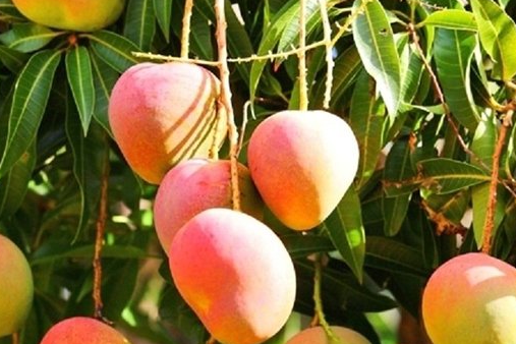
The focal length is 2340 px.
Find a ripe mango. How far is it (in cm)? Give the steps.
Pixel: (233, 276)
Endpoints: (195, 215), (271, 336)
Span in the image = sqrt((271 - 195)^2 + (336 - 215)^2) = 143 px
Actual span: about 10.1 cm
Depth = focal length * actual span / span in the image = 2340 * 10.1 / 143 = 165.3 cm
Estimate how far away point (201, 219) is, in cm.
166.2
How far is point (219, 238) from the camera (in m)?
1.650
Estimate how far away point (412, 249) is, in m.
2.118
